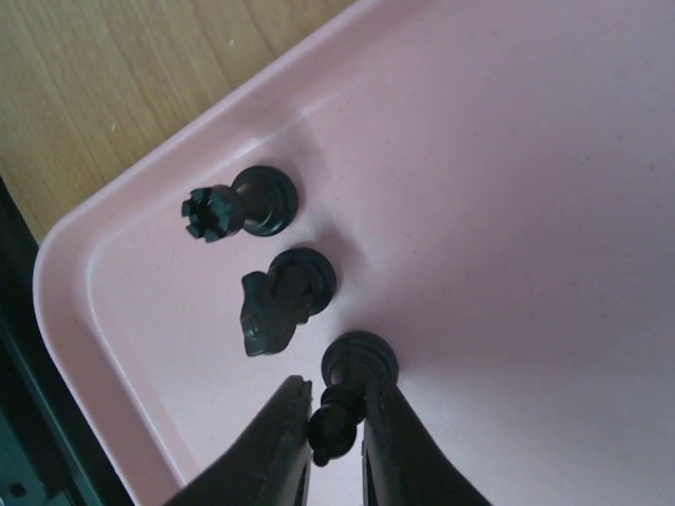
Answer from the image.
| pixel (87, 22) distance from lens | 0.113 m |
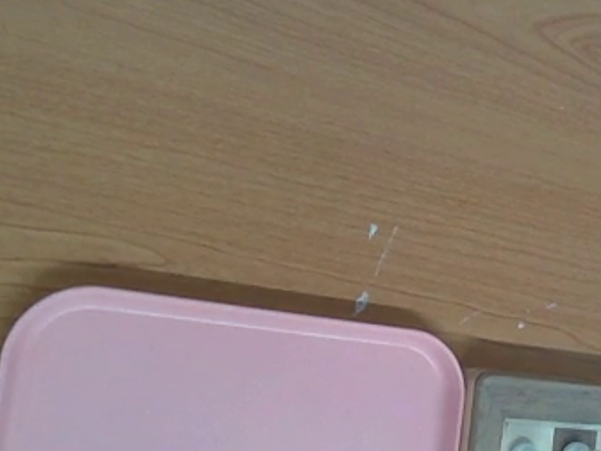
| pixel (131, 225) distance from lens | 0.326 m |
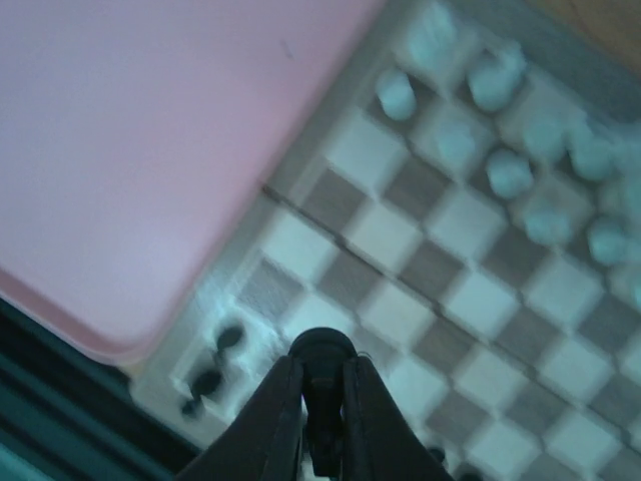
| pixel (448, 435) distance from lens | 0.213 m |
